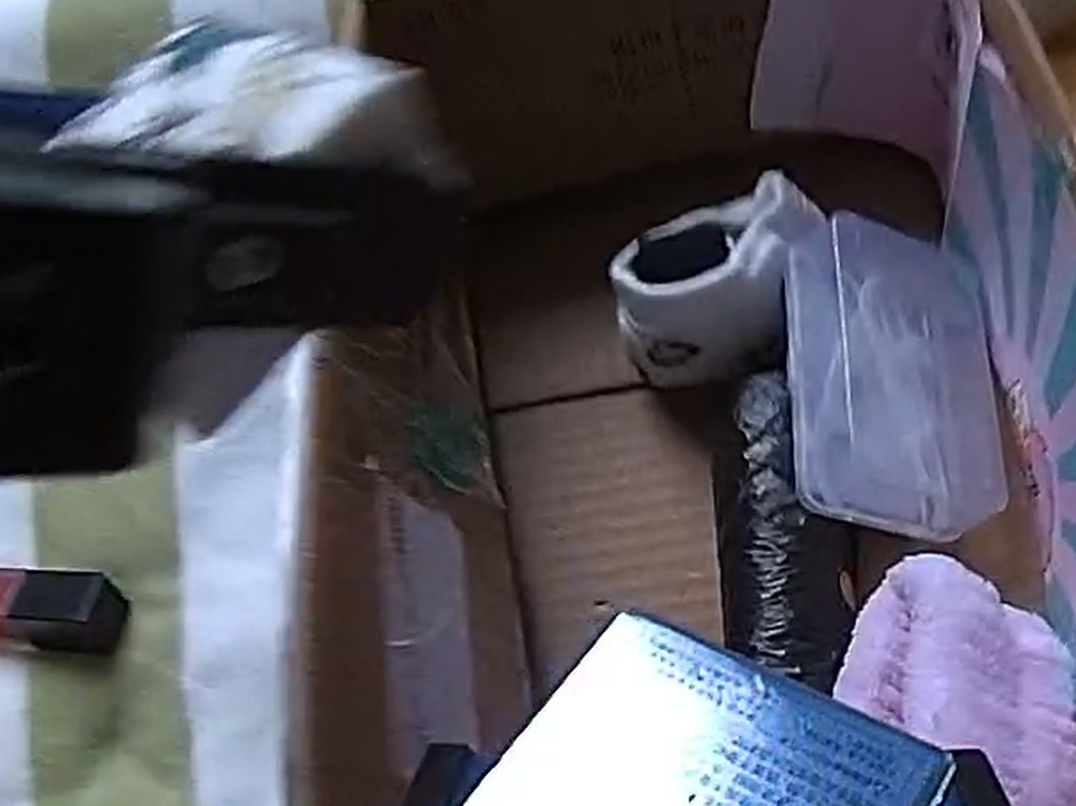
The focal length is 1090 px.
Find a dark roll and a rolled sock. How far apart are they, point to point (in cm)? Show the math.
Dark roll: at (778, 533), depth ~ 27.9 cm
Rolled sock: at (705, 283), depth ~ 28.6 cm
Difference across the image ~ 6.9 cm
Depth difference = 28.6 - 27.9 = 0.7 cm
Straight-line distance = sqrt(difference across the image**2 + depth difference**2) = sqrt(6.9**2 + 0.7**2) = 6.9 cm
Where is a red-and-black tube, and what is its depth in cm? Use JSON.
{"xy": [41, 604], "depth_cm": 31.4}
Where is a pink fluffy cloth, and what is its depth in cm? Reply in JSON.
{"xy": [970, 691], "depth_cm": 21.9}
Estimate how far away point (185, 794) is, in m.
0.30
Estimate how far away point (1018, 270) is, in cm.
26.7
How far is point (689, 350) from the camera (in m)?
0.30
